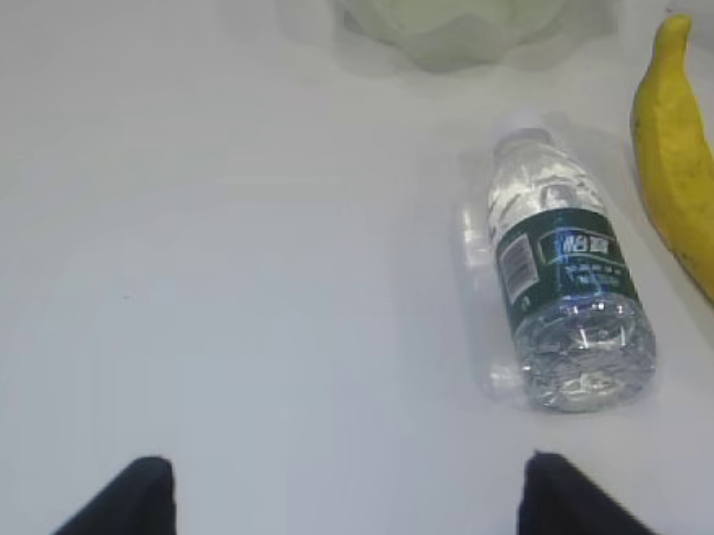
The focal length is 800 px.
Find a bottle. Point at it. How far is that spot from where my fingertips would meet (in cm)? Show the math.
Where the fingertips would meet: at (346, 512), depth ≈ 12.0 cm
Bottle: at (584, 341), depth ≈ 34.5 cm
Ahead = object depth - fingertip depth = 34.5 - 12.0 = 22.5 cm
Right of the fingertips ≈ 10.7 cm
Down from the fingertips ≈ -1.5 cm
Distance = √(ahead² + right² + down²) = √(22.5² + 10.7² + (-1.5)²) = 25.0 cm
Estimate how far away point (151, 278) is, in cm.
44.6
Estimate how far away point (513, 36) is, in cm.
55.2
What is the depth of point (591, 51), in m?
0.560
